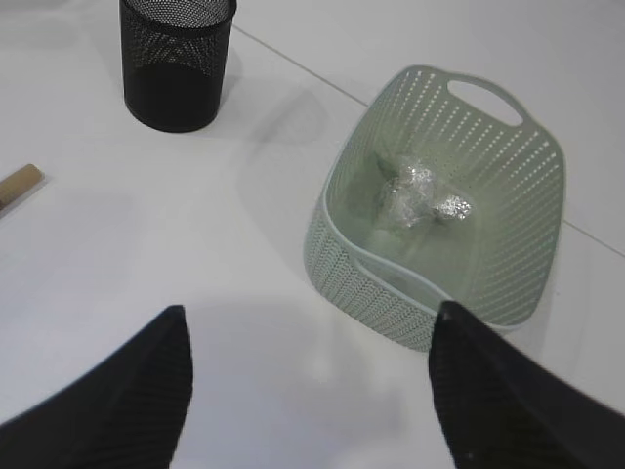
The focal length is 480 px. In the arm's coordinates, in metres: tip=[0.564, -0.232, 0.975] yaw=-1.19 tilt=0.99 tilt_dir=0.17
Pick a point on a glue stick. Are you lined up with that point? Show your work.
Glue stick: at (15, 187)
Spot straight below the gripper: (205, 425)
Offset right in the image ~ -0.138 m
Offset up in the image ~ 0.147 m
Image right, in the arm's axes = (cos(yaw), sin(yaw)) = (cos(-1.19), sin(-1.19)) = (0.372, -0.928)
Image up, in the arm's axes = (-sin(yaw), cos(yaw)) = (0.928, 0.372)
Move = offset right * image right + offset up * image up = -0.138 * (0.372, -0.928) + 0.147 * (0.928, 0.372) = (0.085, 0.183) m
Goal = tip + move = (0.564, -0.232) + (0.085, 0.183) = (0.649, -0.049) m
Distance to move = sqrt(0.085**2 + 0.183**2) = 0.202 m
Lined up (within 0.02 m)? 0.202 >= 0.02, so no
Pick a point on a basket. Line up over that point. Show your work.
Basket: at (526, 253)
Spot straight below the gripper: (205, 425)
Offset right in the image ~ 0.213 m
Offset up in the image ~ 0.112 m
Image right, in the arm's axes = (cos(yaw), sin(yaw)) = (cos(-1.19), sin(-1.19)) = (0.372, -0.928)
Image up, in the arm's axes = (-sin(yaw), cos(yaw)) = (0.928, 0.372)
Move = offset right * image right + offset up * image up = 0.213 * (0.372, -0.928) + 0.112 * (0.928, 0.372) = (0.183, -0.156) m
Goal = tip + move = (0.564, -0.232) + (0.183, -0.156) = (0.747, -0.388) m
Distance to move = sqrt(0.183**2 + (-0.156)**2) = 0.240 m
Lined up before the move (within 0.02 m)? 0.240 >= 0.02, so no
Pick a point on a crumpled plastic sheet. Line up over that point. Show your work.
Crumpled plastic sheet: at (419, 194)
Spot straight below the gripper: (205, 425)
Offset right in the image ~ 0.148 m
Offset up in the image ~ 0.167 m
Image right, in the arm's axes = (cos(yaw), sin(yaw)) = (cos(-1.19), sin(-1.19)) = (0.372, -0.928)
Image up, in the arm's axes = (-sin(yaw), cos(yaw)) = (0.928, 0.372)
Move = offset right * image right + offset up * image up = 0.148 * (0.372, -0.928) + 0.167 * (0.928, 0.372) = (0.210, -0.075) m
Goal = tip + move = (0.564, -0.232) + (0.210, -0.075) = (0.774, -0.307) m
Distance to move = sqrt(0.210**2 + (-0.075)**2) = 0.223 m
Lined up before the move (within 0.02 m)? 0.223 >= 0.02, so no
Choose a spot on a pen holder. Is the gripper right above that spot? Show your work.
Pen holder: at (177, 60)
Spot straight below the gripper: (205, 425)
Offset right in the image ~ -0.048 m
Offset up in the image ~ 0.232 m
Image right, in the arm's axes = (cos(yaw), sin(yaw)) = (cos(-1.19), sin(-1.19)) = (0.372, -0.928)
Image up, in the arm's axes = (-sin(yaw), cos(yaw)) = (0.928, 0.372)
Move = offset right * image right + offset up * image up = -0.048 * (0.372, -0.928) + 0.232 * (0.928, 0.372) = (0.197, 0.131) m
Goal = tip + move = (0.564, -0.232) + (0.197, 0.131) = (0.761, -0.101) m
Distance to move = sqrt(0.197**2 + 0.131**2) = 0.237 m
Lined up (within 0.02 m)? 0.237 >= 0.02, so no
